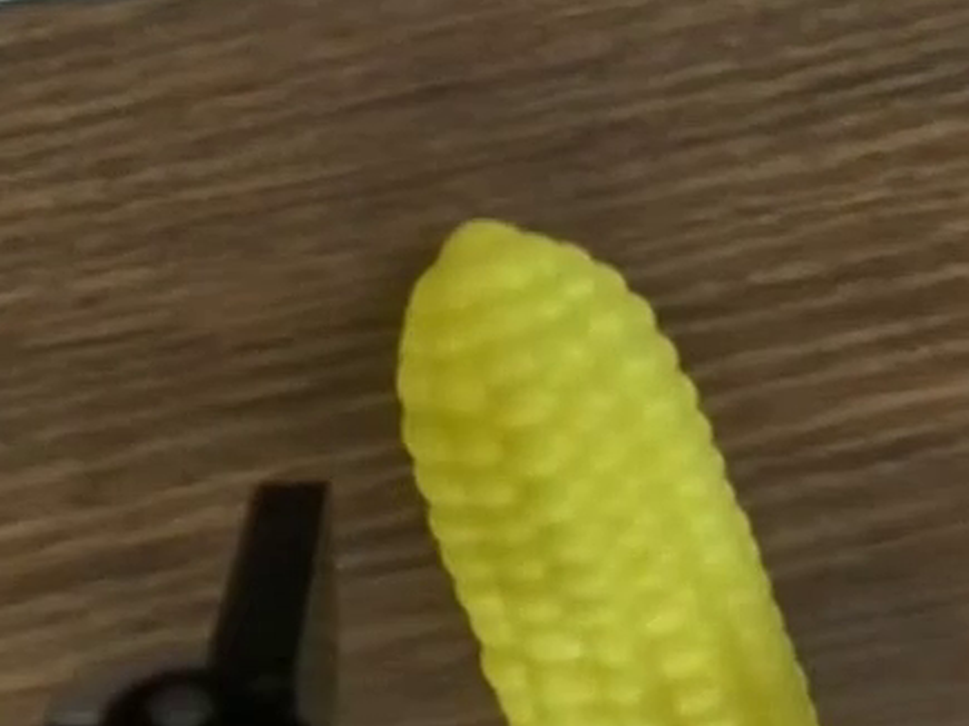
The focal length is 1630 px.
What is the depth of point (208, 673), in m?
0.12
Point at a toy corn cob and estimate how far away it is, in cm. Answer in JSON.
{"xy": [591, 528], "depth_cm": 18.7}
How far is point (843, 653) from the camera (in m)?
0.22
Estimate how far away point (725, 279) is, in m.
0.21
